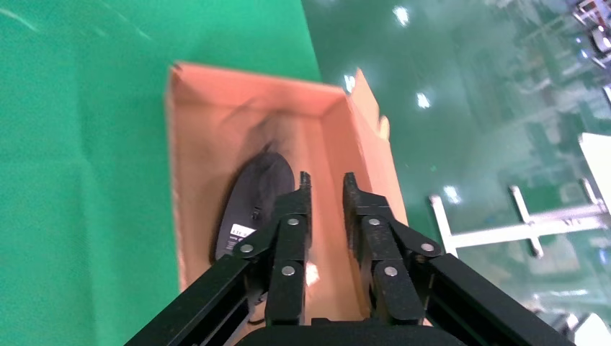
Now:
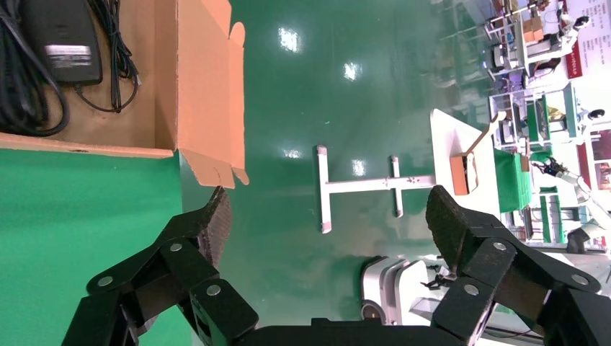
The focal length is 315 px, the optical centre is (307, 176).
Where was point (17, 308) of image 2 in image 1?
out of view
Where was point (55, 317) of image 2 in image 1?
out of view
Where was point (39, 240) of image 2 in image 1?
out of view
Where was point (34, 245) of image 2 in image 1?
out of view
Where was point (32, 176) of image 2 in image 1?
out of view
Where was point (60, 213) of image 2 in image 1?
out of view
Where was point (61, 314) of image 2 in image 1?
out of view
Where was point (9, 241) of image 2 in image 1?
out of view
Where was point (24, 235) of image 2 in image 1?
out of view
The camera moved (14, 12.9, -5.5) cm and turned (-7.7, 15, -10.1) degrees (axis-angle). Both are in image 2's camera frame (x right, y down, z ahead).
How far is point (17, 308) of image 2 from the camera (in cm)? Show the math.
Match in image 1: out of view, so can't triangulate
Estimated depth ≈ 29.9 cm
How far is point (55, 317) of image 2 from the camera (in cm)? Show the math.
Match in image 1: out of view, so can't triangulate
Estimated depth ≈ 31.9 cm
